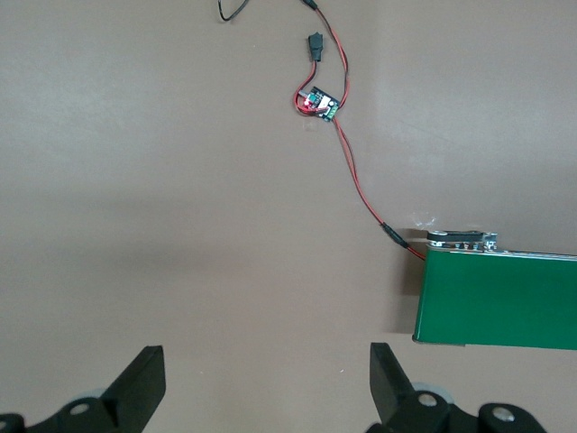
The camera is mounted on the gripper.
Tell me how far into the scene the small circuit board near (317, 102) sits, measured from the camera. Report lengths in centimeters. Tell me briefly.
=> Its depth is about 53.7 centimetres.
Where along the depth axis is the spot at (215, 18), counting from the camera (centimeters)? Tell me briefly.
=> 51.9 centimetres, roughly.
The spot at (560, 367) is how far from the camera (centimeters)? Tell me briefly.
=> Looks like 64.2 centimetres.
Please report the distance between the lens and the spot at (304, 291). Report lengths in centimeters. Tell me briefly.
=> 60.0 centimetres, roughly.
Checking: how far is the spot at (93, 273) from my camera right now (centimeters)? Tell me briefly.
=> It's about 58.2 centimetres away.
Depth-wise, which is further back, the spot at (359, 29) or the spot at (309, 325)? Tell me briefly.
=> Probably the spot at (309, 325).
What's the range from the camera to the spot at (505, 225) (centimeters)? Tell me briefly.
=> It's 59.0 centimetres away.
